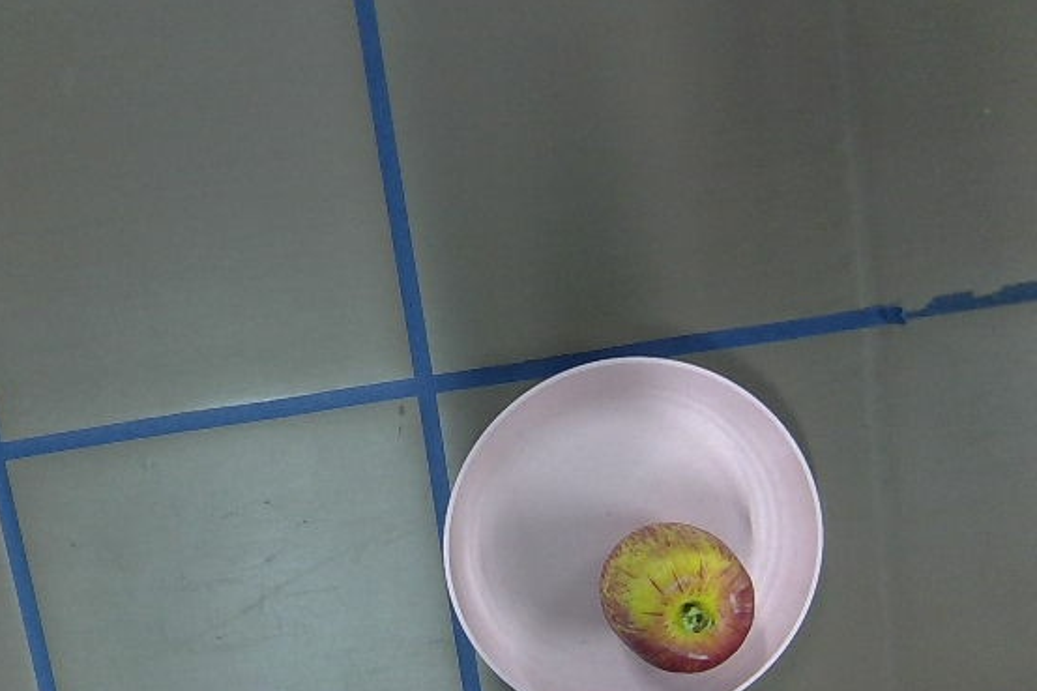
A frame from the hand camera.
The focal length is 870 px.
Is the apple seen at 676,596's width under 10 centimetres?
Yep.

Estimate depth: the apple seen at 676,596. Give it in centimeters. Round it.
Relative to the camera, the apple seen at 676,596 sits at a depth of 41 centimetres.

